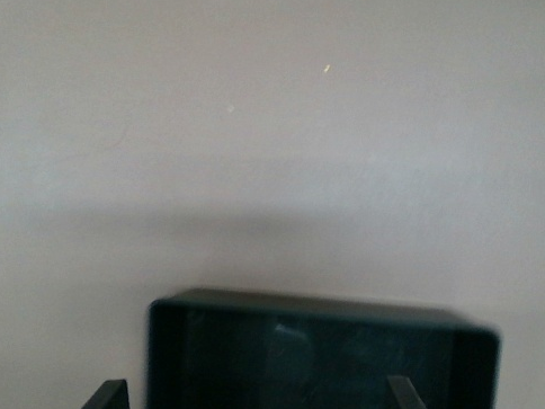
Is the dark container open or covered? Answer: The dark container is open, with no lid on it.
I'd like the distance from the camera to the box near [318, 388]. Answer: The camera sees the box near [318, 388] at a depth of 47.9 cm.
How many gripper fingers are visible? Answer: Two gripper fingers
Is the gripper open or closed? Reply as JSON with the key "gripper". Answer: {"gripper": "open"}
Taking depth into account, what's the distance between the point at [481, 10] and the box near [318, 388]? Answer: The distance from the point at [481, 10] to the box near [318, 388] is 45.4 cm.
